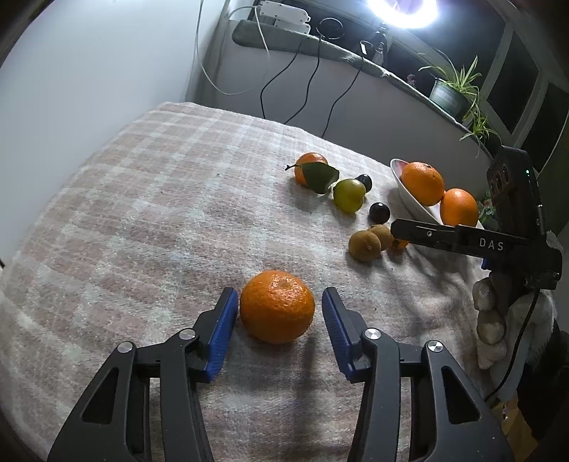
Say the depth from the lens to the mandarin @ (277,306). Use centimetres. Roughly 9.9 centimeters.
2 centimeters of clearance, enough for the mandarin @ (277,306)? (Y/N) N
